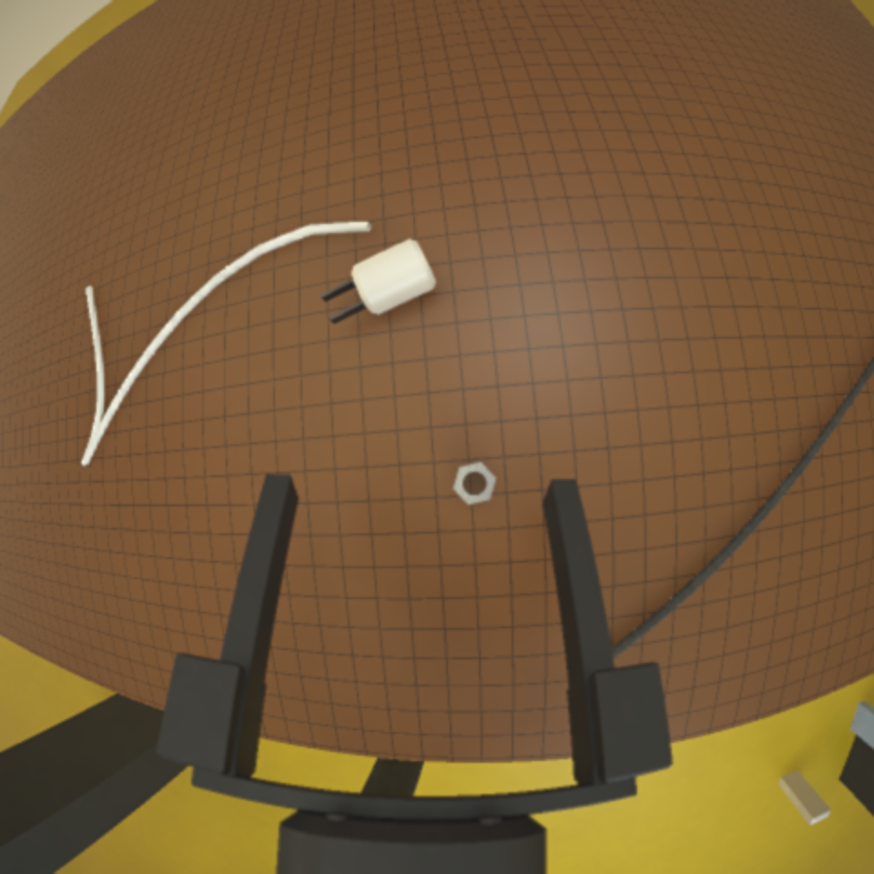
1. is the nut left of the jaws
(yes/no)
No
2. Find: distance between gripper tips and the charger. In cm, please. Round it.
9
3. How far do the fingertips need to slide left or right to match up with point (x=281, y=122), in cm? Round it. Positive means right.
-9
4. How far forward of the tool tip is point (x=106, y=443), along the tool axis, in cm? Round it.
6
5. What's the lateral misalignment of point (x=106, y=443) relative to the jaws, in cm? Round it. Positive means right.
-21
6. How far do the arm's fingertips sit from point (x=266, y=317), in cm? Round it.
13
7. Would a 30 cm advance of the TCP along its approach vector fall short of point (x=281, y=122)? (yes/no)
No
